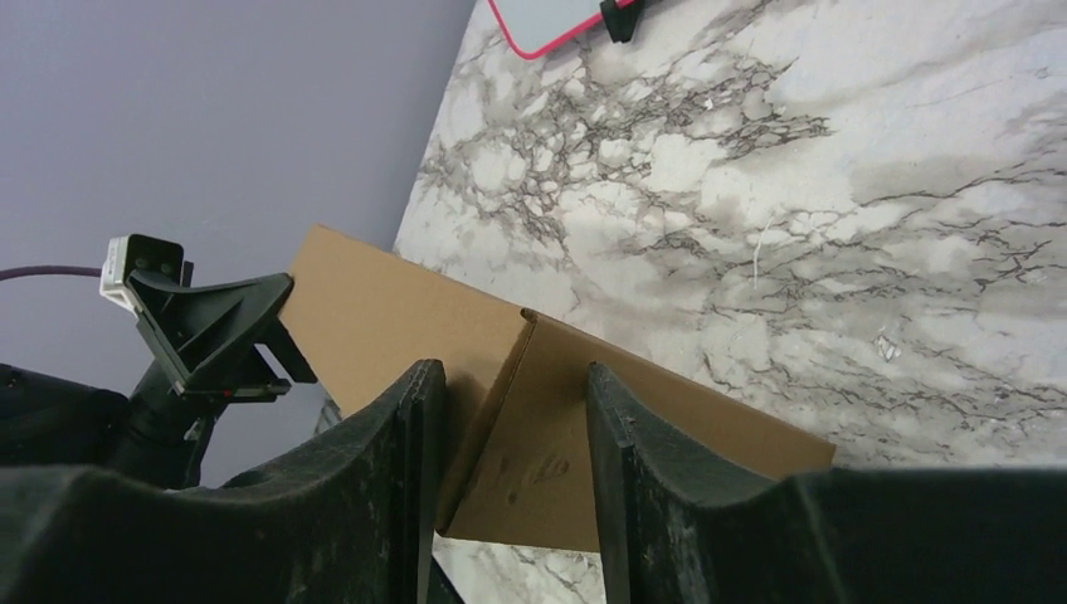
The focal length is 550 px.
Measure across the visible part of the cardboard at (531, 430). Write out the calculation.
Actual span ≈ 5.6 cm
Endpoints: (482, 540), (576, 330)
Span in the image = √((576 - 482)² + (540 - 330)²) = 230 px
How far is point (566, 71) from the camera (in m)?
0.495
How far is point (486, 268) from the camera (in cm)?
52.2
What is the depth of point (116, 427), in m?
0.363
